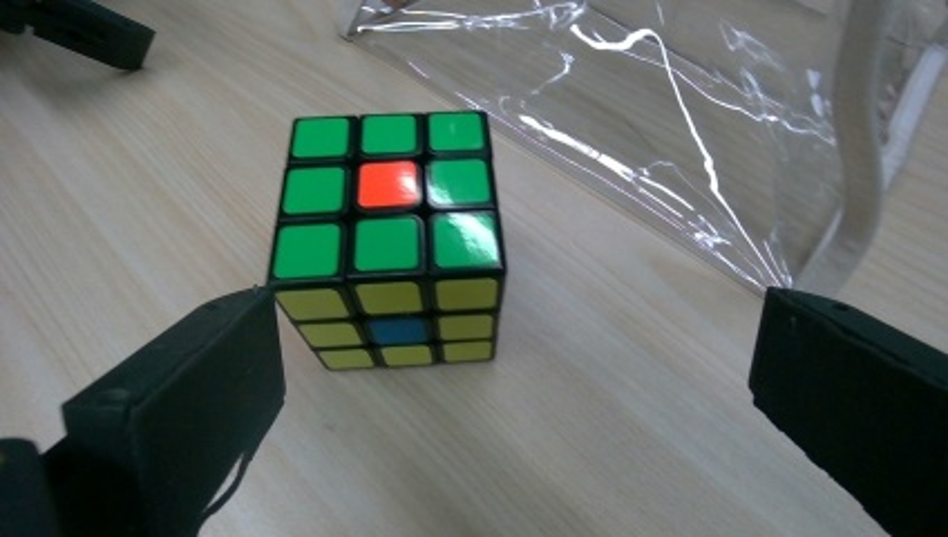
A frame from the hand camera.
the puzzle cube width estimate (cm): 5
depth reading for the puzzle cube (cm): 12
